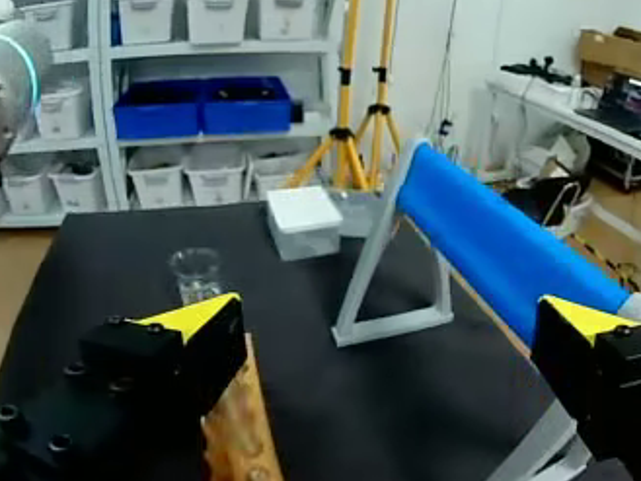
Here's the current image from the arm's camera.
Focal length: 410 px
> Guess how far the blue stand at (491, 246) is from the lens.
A. 0.20 metres B. 0.28 metres
B
> Need depth of the spot at (542, 24) from the camera.
A. 1.09 metres B. 2.39 metres
B
> How far off is the blue stand at (491, 246) from the spot at (260, 67)?
A. 3.68 metres B. 1.38 metres C. 2.25 metres
C
> Figure out whether the spot at (382, 215) or the spot at (96, 28) is nearer the camera.
A. the spot at (382, 215) B. the spot at (96, 28)
A
> Compute the depth of the spot at (121, 22) in camera coordinates.
A. 1.50 metres B. 0.78 metres
A
> Work out which of the spot at (260, 67) and the spot at (131, 172) is closer to the camera.
A. the spot at (131, 172) B. the spot at (260, 67)
A
